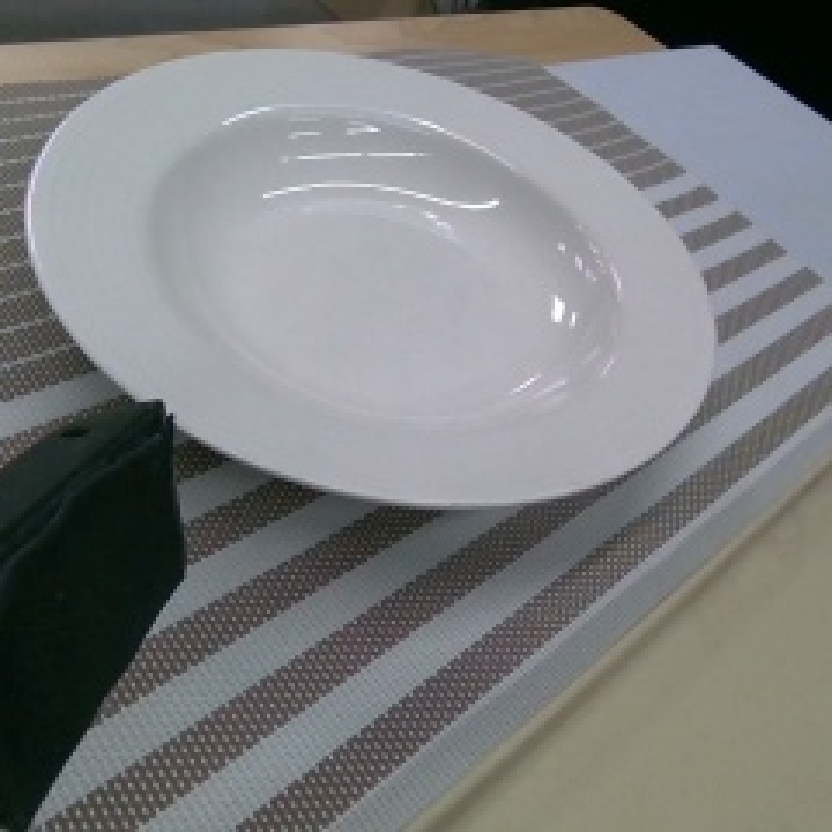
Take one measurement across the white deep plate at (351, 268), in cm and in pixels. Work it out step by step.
True size ≈ 20.1 cm
Edge pixels: (34, 169), (702, 391)
Size in pixels = √((702 - 34)² + (391 - 169)²) = 704 px
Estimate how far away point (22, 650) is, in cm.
6.1
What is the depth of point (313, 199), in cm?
27.7
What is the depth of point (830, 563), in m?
0.241
